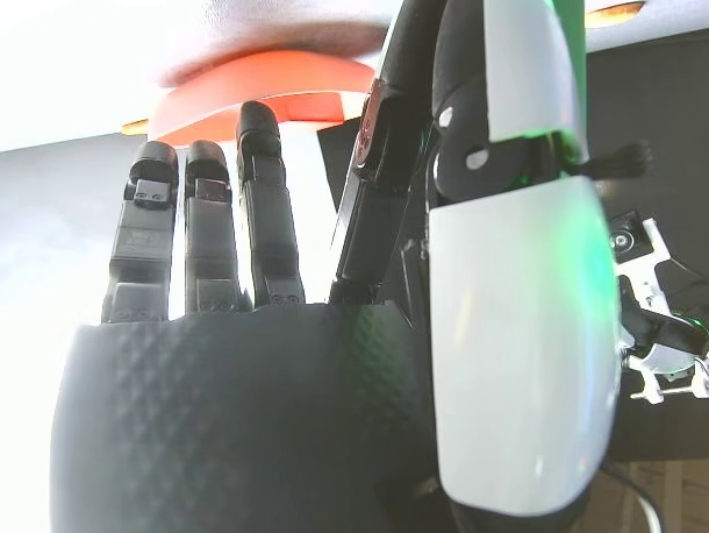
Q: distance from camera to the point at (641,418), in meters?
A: The range from the camera to the point at (641,418) is 0.730 meters.
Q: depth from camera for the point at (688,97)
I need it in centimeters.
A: In camera coordinates, the point at (688,97) has a depth of 50.9 centimeters.
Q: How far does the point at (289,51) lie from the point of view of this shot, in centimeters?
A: The camera sees the point at (289,51) at a depth of 17.1 centimeters.
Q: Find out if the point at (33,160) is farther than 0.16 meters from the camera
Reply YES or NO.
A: YES
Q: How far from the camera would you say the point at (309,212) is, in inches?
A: In this image, the depth of the point at (309,212) is roughly 23.9 inches.
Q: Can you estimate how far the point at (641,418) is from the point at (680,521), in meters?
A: Going straight from the point at (680,521) to the point at (641,418) covers 1.398 meters.
